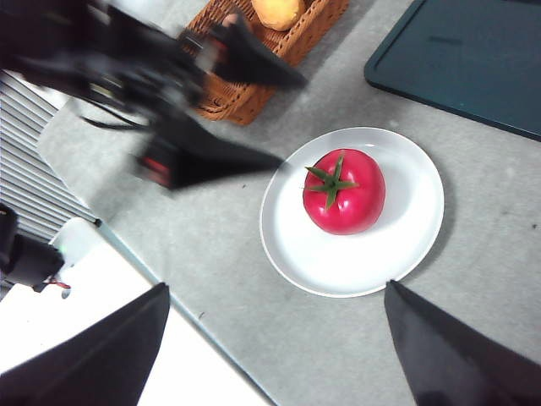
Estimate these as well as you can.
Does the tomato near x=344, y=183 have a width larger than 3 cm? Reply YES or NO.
YES.
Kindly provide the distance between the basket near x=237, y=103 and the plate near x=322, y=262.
21.1 cm.
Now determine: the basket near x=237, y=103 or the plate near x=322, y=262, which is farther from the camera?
The basket.
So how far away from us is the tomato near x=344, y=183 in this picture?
34.3 cm.
